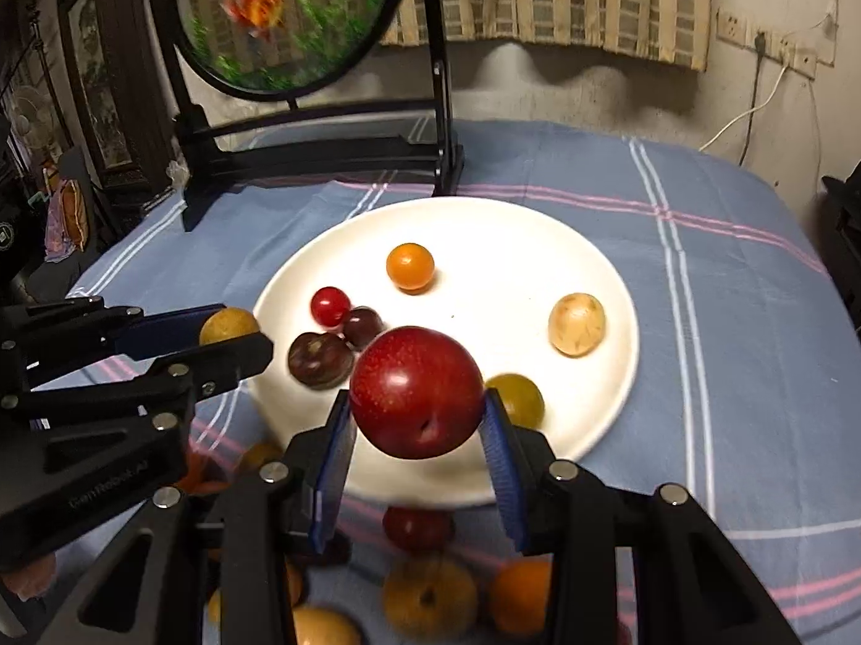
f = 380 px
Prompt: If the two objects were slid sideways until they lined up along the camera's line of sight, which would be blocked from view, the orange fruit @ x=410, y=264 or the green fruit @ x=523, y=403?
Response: The orange fruit

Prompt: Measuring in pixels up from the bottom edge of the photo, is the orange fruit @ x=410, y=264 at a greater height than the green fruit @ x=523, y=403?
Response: Yes

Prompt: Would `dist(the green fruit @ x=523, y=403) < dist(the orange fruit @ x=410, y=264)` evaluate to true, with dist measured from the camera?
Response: Yes

